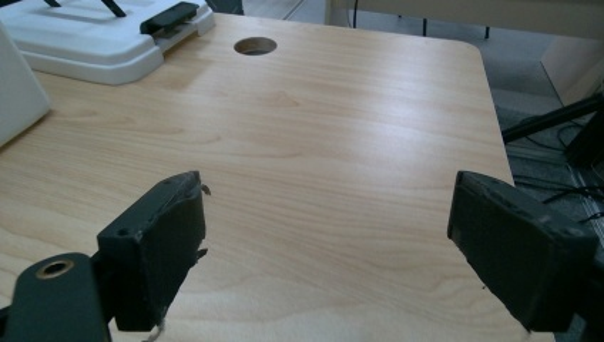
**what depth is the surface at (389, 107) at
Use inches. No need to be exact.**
11 inches.

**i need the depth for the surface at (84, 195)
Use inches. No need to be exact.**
8 inches.

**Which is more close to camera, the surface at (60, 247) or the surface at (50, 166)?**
The surface at (60, 247).

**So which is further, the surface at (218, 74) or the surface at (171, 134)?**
The surface at (218, 74).

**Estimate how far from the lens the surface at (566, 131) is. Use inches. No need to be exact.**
50 inches.

